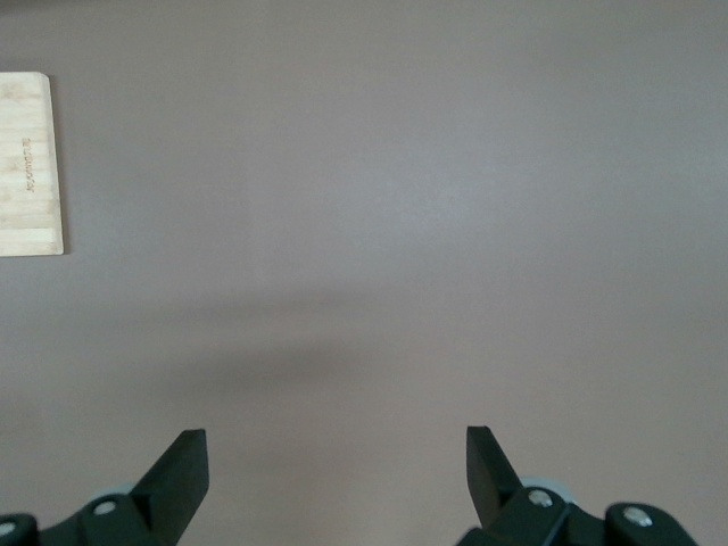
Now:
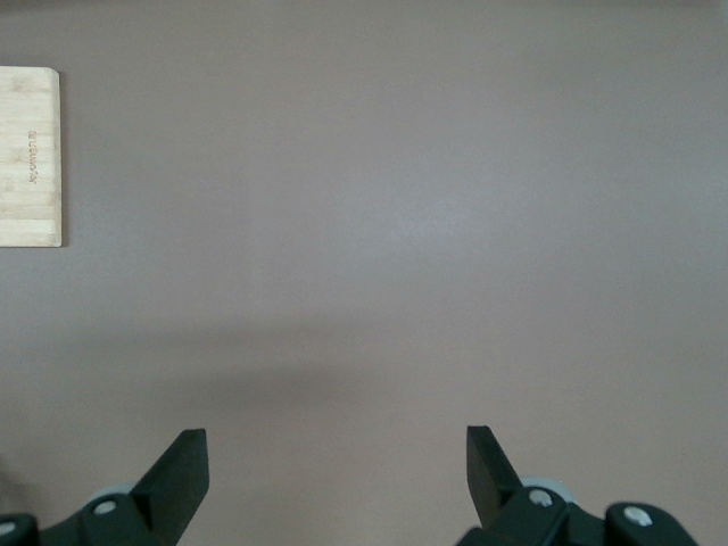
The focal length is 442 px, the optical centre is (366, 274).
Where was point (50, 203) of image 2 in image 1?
[49, 210]
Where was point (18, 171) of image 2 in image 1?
[15, 180]
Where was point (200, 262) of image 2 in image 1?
[203, 264]
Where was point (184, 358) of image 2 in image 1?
[192, 360]
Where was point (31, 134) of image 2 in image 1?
[25, 142]
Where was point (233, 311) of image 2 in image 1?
[238, 312]
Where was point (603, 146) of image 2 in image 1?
[607, 131]
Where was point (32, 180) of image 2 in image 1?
[29, 188]
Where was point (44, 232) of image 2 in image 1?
[46, 241]
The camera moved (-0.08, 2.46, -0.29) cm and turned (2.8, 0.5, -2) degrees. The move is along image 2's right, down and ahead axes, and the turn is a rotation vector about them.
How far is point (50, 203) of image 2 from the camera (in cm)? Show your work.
In image 1: (49, 210)
Lens distortion: small
With the camera's turn undone = (49, 210) rotated by (-2.8, -0.5, 2) degrees = (47, 221)
Parallax in y = 221 - 203 = 18 px
Pixels from centre = 221 - 274 = -53 px
Depth = (focal length * move down - pixels from centre * move ahead) / parallax = (442 * 2.46 - (-53) * (-0.29)) / 18 = (1087.32 - 15.37) / 18 = 1071.95 / 18 = 59.6 cm
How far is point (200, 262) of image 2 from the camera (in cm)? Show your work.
In image 1: (203, 264)
Lens distortion: small
With the camera's turn undone = (203, 264) rotated by (-2.8, -0.5, 2) degrees = (199, 280)
Parallax in y = 280 - 262 = 18 px
Pixels from centre = 280 - 274 = 6 px
Depth = (focal length * move down - pixels from centre * move ahead) / parallax = (442 * 2.46 - 6 * (-0.29)) / 18 = (1087.32 - (-1.74)) / 18 = 1089.06 / 18 = 60.5 cm
